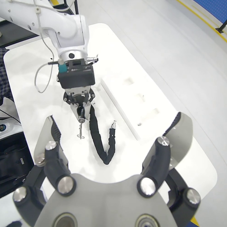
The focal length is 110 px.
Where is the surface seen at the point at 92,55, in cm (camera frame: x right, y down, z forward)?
(-10.7, -29.8, 54.2)

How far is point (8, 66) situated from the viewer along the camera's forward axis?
1.515ft

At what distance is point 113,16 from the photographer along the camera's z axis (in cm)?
158.8

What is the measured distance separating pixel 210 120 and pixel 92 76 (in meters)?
1.531

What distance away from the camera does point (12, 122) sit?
0.616m

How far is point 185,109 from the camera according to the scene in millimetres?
1216

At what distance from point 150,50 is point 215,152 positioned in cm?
143.5

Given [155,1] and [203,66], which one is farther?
[155,1]

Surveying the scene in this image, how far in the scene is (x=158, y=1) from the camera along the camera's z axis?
1.944m

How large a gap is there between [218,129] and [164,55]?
3.661 ft

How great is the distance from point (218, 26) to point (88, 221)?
3.334m

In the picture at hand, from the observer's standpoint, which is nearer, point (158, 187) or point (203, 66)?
point (158, 187)

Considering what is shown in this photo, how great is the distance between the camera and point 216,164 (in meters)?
1.046

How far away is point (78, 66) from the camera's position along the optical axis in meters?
0.211

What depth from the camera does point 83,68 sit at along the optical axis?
0.205 meters

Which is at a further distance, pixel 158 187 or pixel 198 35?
pixel 198 35

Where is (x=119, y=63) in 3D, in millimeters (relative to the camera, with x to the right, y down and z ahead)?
(26, -249, 542)
